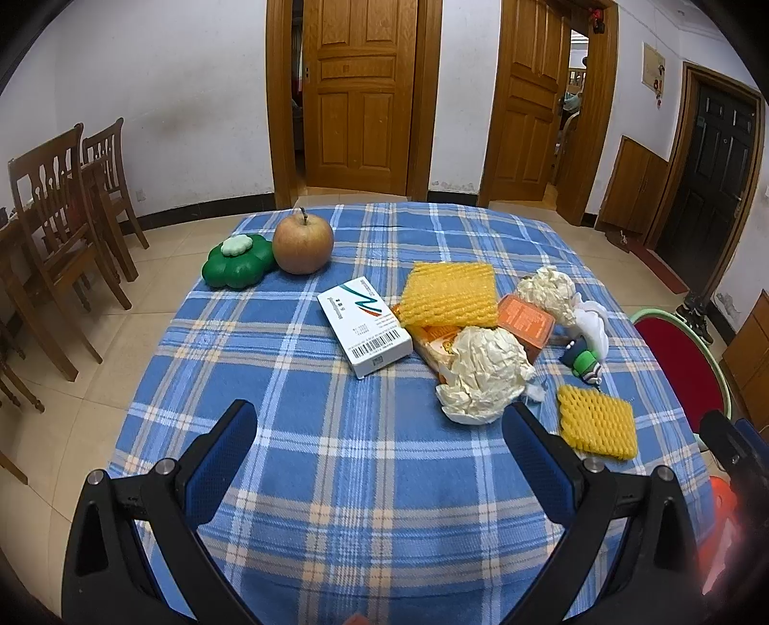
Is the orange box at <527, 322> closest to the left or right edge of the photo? right
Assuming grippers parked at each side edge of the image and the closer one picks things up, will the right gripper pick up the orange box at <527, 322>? yes
